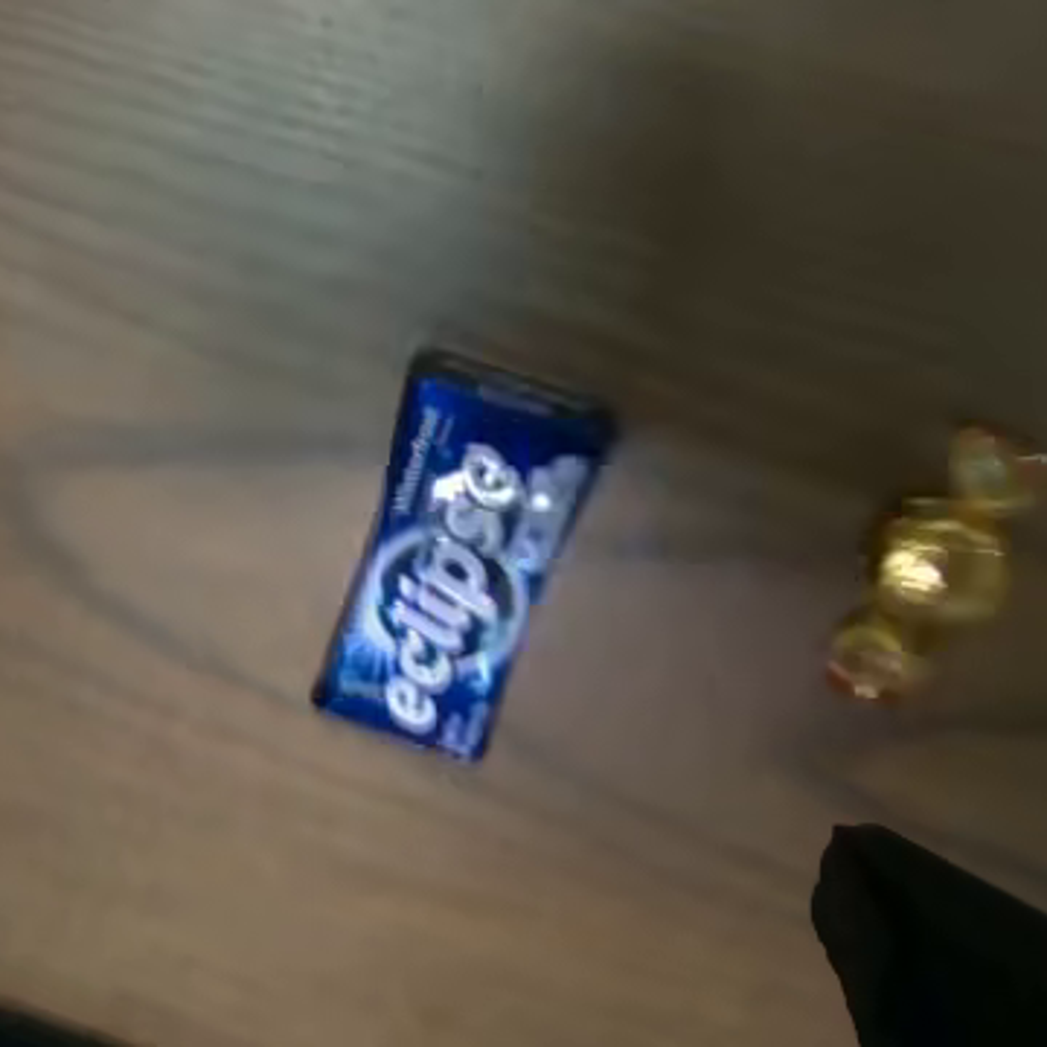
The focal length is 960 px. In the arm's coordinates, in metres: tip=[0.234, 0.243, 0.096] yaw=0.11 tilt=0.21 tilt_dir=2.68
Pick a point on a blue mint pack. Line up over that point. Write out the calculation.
Blue mint pack: at (460, 594)
Spot straight below the gripper: (483, 506)
Offset right in the picture: about -0.003 m
Offset up in the picture: about -0.019 m
Picture right, in the arm's axes = (cos(yaw), sin(yaw)) = (cos(0.11), sin(0.11)) = (0.994, 0.110)
Picture up, in the arm's axes = (-sin(yaw), cos(yaw)) = (-0.110, 0.994)
Move = offset right * picture right + offset up * picture up = -0.003 * (0.994, 0.110) + (-0.019) * (-0.110, 0.994) = (-0.001, -0.019) m
New position = tip + move = (0.234, 0.243) + (-0.001, -0.019) = (0.233, 0.224) m
Distance to move = sqrt((-0.001)^2 + (-0.019)^2) = 0.019 m
Already lined up (within 0.02 m)? 0.019 < 0.02, so yes
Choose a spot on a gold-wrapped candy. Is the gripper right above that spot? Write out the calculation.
Gold-wrapped candy: at (937, 562)
Spot straight below the gripper: (483, 506)
Offset right in the picture: about 0.084 m
Offset up in the picture: about -0.002 m
Picture right, in the arm's axes = (cos(yaw), sin(yaw)) = (cos(0.11), sin(0.11)) = (0.994, 0.110)
Picture up, in the arm's axes = (-sin(yaw), cos(yaw)) = (-0.110, 0.994)
Move = offset right * picture right + offset up * picture up = 0.084 * (0.994, 0.110) + (-0.002) * (-0.110, 0.994) = (0.084, 0.007) m
New position = tip + move = (0.234, 0.243) + (0.084, 0.007) = (0.318, 0.250) m
Distance to move = sqrt(0.084^2 + 0.007^2) = 0.084 m
Lined up (within 0.02 m)? 0.084 >= 0.02, so no
